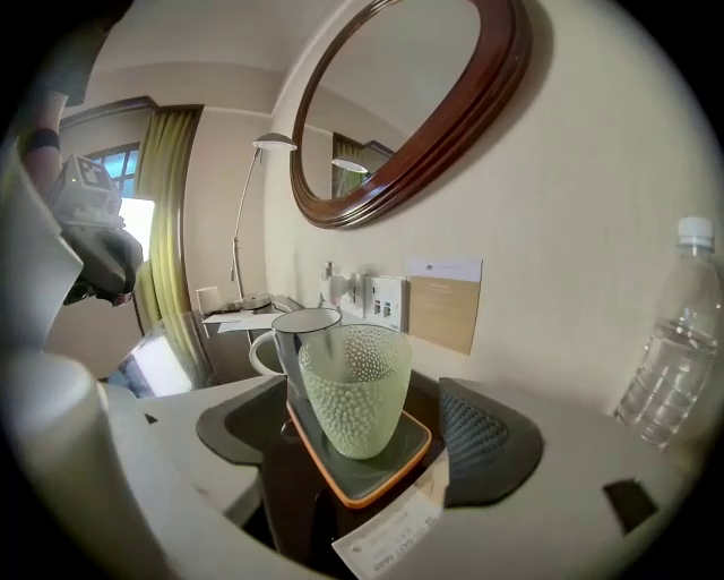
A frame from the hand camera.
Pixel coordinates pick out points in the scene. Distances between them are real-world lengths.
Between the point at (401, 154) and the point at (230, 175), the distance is 58.0 inches.
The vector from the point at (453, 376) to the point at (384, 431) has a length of 6.2 inches.
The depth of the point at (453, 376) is 8.3 inches.
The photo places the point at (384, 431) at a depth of 4.0 inches.
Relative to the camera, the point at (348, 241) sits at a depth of 14.1 inches.
